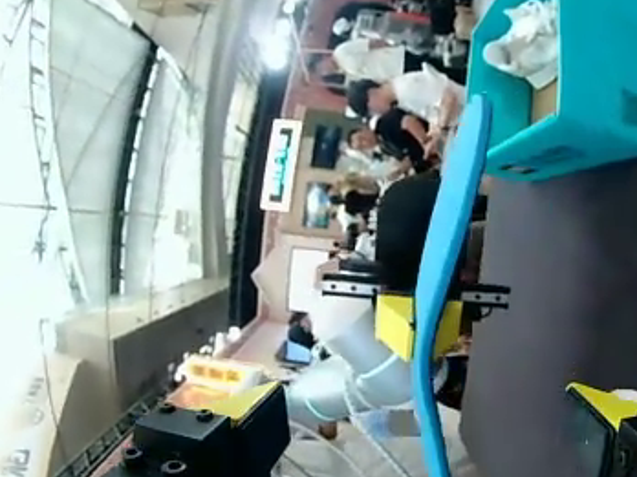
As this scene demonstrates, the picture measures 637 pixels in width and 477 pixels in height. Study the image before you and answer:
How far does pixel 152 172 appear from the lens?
221.54 inches

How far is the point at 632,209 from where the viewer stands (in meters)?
0.335

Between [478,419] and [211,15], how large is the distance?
6.170 metres

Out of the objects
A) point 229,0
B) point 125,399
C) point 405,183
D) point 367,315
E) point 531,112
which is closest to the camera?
point 405,183

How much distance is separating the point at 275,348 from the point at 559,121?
6.240 meters

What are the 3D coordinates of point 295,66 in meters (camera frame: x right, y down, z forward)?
(-0.512, -2.818, 5.982)

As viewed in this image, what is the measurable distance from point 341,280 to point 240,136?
668.7cm

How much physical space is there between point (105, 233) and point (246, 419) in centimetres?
583.5

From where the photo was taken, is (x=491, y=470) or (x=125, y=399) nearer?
(x=491, y=470)

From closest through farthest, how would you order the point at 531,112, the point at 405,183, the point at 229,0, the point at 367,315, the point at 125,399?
1. the point at 405,183
2. the point at 367,315
3. the point at 531,112
4. the point at 125,399
5. the point at 229,0

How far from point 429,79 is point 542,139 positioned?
195.2cm

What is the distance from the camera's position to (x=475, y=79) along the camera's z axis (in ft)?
2.121

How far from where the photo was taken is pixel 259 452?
0.303 ft

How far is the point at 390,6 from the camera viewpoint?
4.911 meters

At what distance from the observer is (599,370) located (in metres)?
0.361

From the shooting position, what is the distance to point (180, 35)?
5239 mm

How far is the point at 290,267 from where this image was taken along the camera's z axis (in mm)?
6804

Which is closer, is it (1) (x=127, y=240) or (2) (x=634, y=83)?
(2) (x=634, y=83)

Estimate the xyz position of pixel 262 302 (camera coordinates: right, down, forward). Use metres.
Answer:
(-1.075, 1.171, 7.139)

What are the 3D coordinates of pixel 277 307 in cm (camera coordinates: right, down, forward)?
(-78.4, 125.1, 700.6)

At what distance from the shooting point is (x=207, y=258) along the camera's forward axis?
269.00 inches

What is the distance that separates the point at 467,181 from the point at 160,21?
6493 mm

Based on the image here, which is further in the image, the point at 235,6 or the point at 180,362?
the point at 180,362
